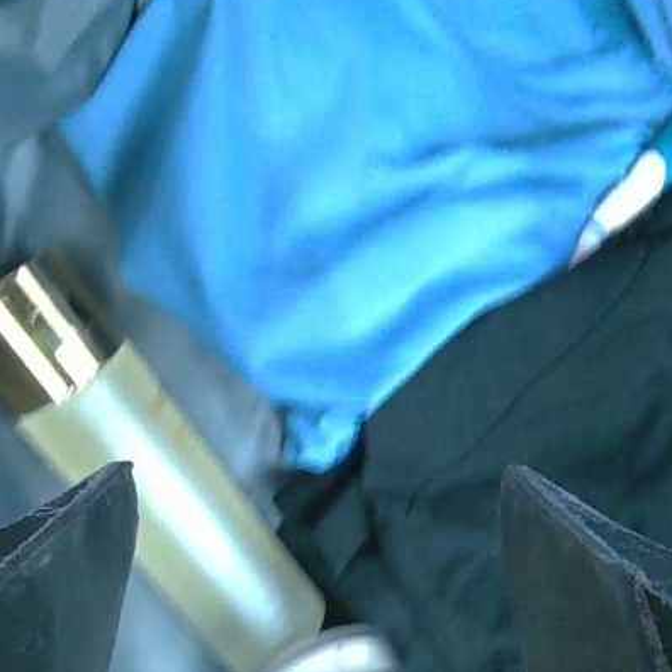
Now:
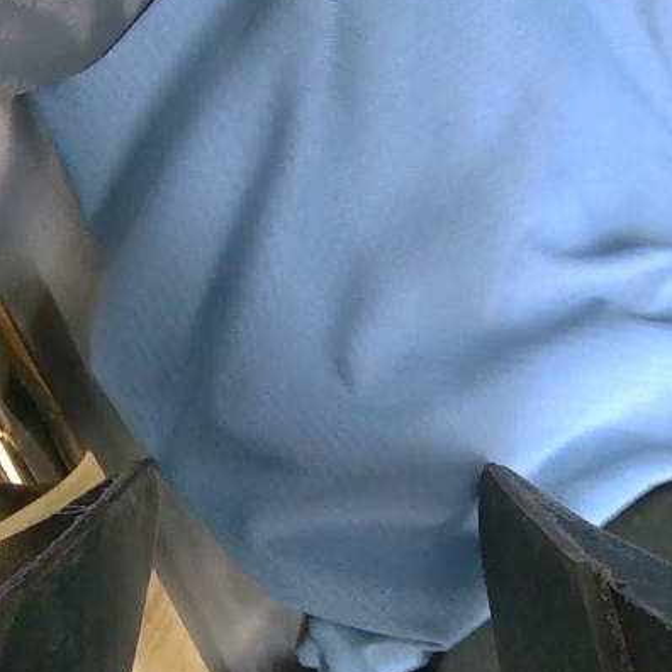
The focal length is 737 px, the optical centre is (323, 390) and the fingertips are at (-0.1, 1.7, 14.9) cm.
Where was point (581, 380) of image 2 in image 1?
[424, 243]
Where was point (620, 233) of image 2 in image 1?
[432, 142]
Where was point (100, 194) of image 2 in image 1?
[106, 176]
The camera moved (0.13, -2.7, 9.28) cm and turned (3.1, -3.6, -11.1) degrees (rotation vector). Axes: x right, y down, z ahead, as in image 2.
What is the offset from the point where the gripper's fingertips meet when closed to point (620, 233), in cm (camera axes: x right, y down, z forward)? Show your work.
In image 1: (432, 142)
Lens distortion: small
With the camera's turn undone = (432, 142) rotated by (-3.1, 3.6, 11.1) degrees = (519, 212)
Parallax in x = 519 - 620 = -101 px
Pixels from centre = 519 - 323 = 196 px
Depth = (focal length × move right - pixels from centre × move ahead) / parallax = (737 × 0.13 - 196 × 9.28) / (-101) = (95.81 - 1818.88) / (-101) = -1723.07 / (-101) = 17.1 cm
Right of the camera = (x - centre x) × depth / focal length = (620 - 323) × 17.1 / 737 = 6.9 cm
Down from the camera = (y - centre y) × depth / focal length = (233 - 390) × 17.1 / 737 = -3.6 cm
From the fingertips = (right, down, depth) - fingertips = (6.9, -3.6, 17.1) - (-0.1, 1.7, 14.9) = (7.0, -5.3, 2.2) cm
Between the fingers? no
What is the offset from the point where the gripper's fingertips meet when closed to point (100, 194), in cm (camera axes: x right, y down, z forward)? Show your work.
In image 1: (106, 176)
Lens distortion: small
With the camera's turn undone = (106, 176) rotated by (-3.1, 3.6, 11.1) degrees = (198, 189)
Parallax in x = 198 - 100 = 98 px
Pixels from centre = 198 - 323 = -125 px
Depth = (focal length × move right - pixels from centre × move ahead) / parallax = (737 × 0.13 - (-125) × 9.28) / 98 = (95.81 - (-1160)) / 98 = 1255.81 / 98 = 12.8 cm
Right of the camera = (x - centre x) × depth / focal length = (100 - 323) × 12.8 / 737 = -3.9 cm
Down from the camera = (y - centre y) × depth / focal length = (194 - 390) × 12.8 / 737 = -3.4 cm
From the fingertips = (right, down, depth) - fingertips = (-3.9, -3.4, 12.8) - (-0.1, 1.7, 14.9) = (-3.8, -5.1, -2.1) cm
Between the fingers? no
